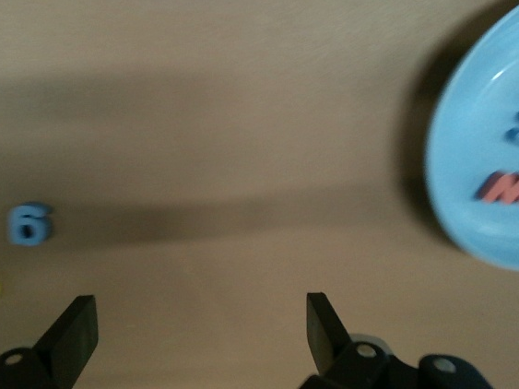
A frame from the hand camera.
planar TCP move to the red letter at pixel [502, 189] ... Right 21.2 cm and up 3.4 cm
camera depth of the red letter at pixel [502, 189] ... 25.5 cm
